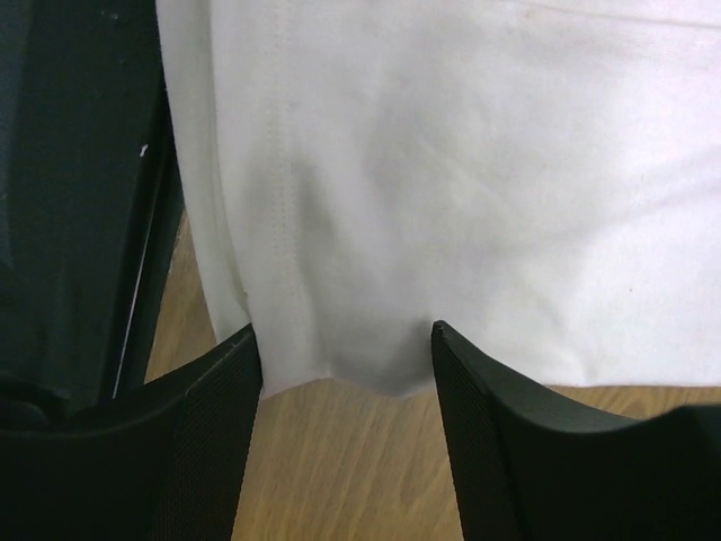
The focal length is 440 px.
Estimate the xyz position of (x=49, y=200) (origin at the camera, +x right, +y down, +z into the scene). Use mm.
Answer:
(-101, -23, 140)

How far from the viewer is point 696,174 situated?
0.484 feet

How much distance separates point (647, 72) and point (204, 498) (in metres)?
0.172

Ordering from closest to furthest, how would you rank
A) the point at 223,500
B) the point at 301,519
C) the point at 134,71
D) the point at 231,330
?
the point at 223,500 < the point at 134,71 < the point at 231,330 < the point at 301,519

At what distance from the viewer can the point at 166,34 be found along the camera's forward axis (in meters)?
0.129

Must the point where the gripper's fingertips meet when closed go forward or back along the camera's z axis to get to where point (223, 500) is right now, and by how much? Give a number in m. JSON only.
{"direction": "back", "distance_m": 0.045}

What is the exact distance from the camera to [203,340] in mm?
157

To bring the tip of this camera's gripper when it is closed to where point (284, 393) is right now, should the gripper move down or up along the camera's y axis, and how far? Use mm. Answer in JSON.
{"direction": "down", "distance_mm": 25}

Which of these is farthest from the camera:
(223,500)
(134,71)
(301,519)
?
(301,519)

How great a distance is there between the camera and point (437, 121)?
5.49 inches

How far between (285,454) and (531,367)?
3.93 inches

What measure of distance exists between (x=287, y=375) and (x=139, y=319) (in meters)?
0.056

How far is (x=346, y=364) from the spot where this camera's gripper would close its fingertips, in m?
0.016

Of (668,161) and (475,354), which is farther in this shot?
(668,161)

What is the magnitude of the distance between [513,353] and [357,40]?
0.118 meters

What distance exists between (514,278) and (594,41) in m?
0.079

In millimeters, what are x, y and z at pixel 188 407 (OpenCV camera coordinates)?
(-34, 26, 85)

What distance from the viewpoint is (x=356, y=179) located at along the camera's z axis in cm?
14.3

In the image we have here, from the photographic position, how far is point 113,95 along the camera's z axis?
5.23 inches

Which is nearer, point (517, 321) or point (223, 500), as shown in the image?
point (223, 500)

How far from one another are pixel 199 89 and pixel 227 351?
7.9cm

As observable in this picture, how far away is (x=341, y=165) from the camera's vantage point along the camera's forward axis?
5.54 inches

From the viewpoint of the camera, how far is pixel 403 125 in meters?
0.139

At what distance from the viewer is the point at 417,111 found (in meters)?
0.138

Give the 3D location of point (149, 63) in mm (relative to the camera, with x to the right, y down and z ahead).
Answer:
(-64, -63, 131)

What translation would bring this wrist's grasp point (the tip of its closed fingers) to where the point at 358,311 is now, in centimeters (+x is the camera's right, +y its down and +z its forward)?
(0.4, -0.6, 0.3)
